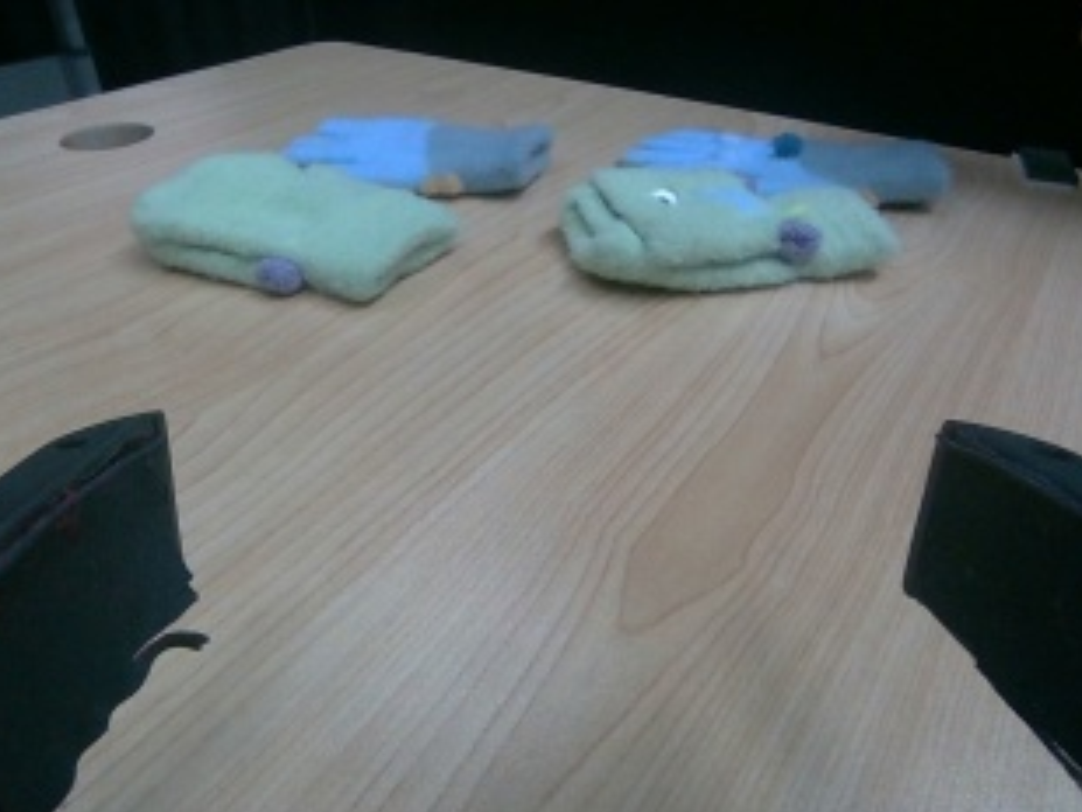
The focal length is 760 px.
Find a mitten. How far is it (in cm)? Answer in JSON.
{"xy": [285, 229], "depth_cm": 27.6}
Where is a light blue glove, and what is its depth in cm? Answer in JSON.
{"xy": [439, 159], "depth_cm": 34.9}
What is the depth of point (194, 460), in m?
0.199
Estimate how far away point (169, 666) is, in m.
0.149
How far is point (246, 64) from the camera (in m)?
0.554
